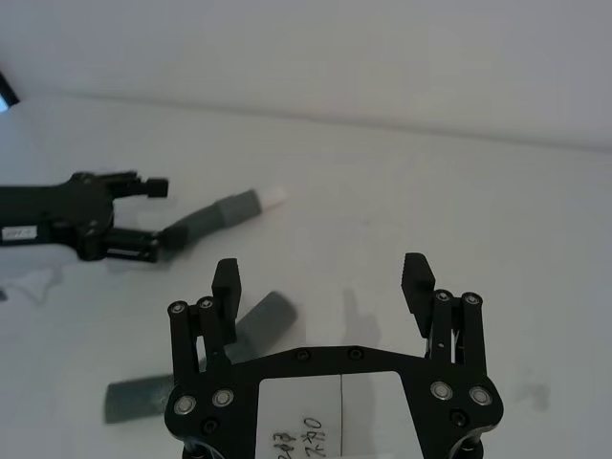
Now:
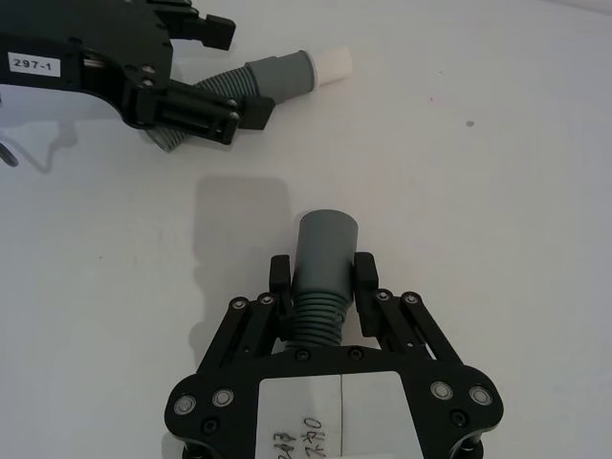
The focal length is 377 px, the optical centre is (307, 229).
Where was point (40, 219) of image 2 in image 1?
[34, 334]
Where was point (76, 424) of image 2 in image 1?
out of view
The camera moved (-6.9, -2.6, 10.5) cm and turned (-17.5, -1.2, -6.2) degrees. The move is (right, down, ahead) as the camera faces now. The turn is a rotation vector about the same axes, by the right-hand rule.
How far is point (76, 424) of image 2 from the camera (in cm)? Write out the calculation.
Same point in image 1: out of view, so can't triangulate
Estimated depth ≈ 15.4 cm
